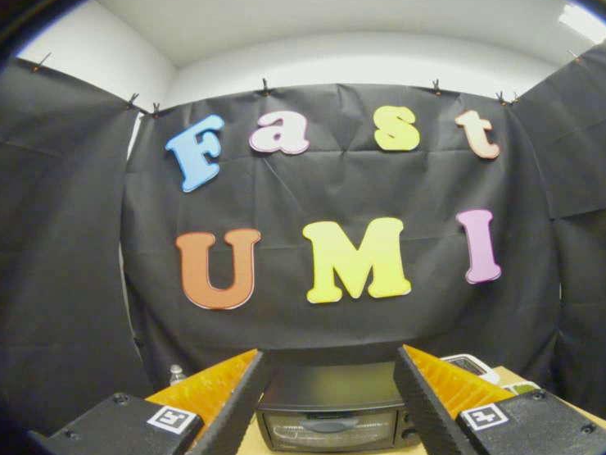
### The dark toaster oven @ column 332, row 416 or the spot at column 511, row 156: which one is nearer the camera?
the dark toaster oven @ column 332, row 416

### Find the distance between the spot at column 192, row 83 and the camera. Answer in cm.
157.1 centimetres

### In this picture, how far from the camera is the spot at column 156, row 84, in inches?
60.2 inches

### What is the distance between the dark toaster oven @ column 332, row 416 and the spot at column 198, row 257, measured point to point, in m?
0.709 metres

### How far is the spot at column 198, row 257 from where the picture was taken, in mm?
864 millimetres

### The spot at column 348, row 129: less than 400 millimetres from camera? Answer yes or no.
no

